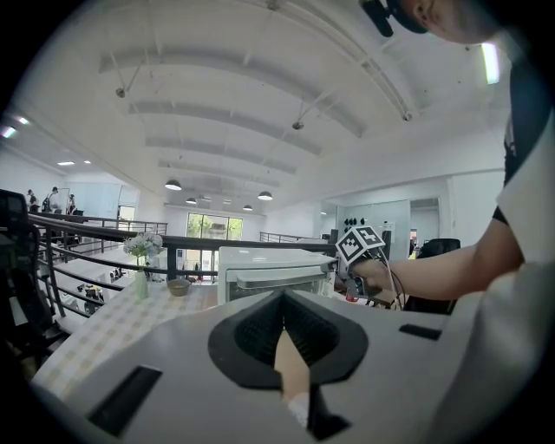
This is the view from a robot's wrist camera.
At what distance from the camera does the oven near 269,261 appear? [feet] 1.2 ft
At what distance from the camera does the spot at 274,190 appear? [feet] 19.5 ft
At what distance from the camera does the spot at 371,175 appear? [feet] 7.9 ft
